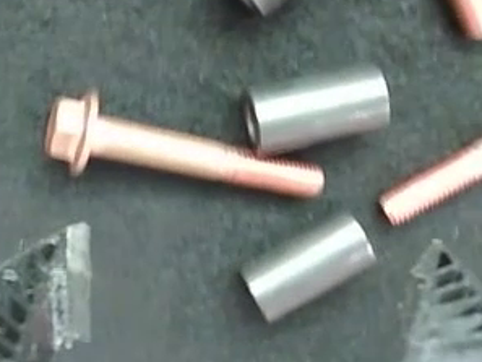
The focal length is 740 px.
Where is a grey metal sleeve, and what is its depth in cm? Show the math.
Location: (296, 273)
Opposite edges: (254, 296), (366, 233)
Size in pixels = √((366 − 254)² + (296 − 233)²) = 129 px
True size ≈ 3.3 cm
Distance from the camera = focal length × true size / size in pixels = 740 × 3.3 / 129 = 18.9 cm
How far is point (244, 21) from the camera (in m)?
0.183
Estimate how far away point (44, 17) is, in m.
0.179
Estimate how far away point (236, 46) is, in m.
0.184
